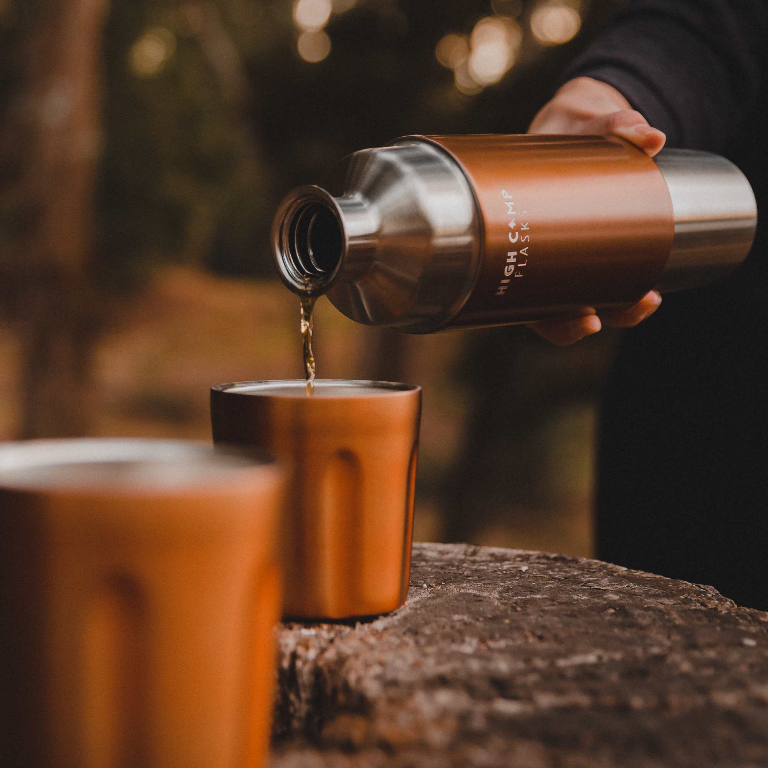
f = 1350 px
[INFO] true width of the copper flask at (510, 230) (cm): 8.6
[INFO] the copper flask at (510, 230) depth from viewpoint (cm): 61.0
